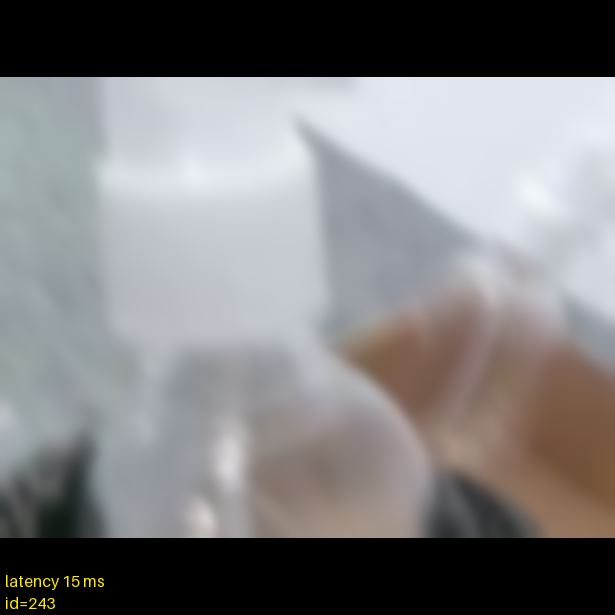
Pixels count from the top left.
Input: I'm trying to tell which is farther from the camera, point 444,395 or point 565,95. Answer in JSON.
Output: {"result": "point 565,95"}
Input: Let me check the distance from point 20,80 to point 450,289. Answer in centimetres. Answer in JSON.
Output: {"result_cm": 32.7}
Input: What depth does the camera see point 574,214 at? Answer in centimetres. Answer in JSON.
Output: {"result_cm": 28.6}
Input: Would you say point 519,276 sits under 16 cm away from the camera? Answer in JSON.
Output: {"result": false}
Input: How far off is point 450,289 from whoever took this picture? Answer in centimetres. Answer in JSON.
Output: {"result_cm": 32.3}
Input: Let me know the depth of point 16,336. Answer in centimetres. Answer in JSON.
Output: {"result_cm": 37.0}
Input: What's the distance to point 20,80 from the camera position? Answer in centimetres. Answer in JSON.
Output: {"result_cm": 54.7}
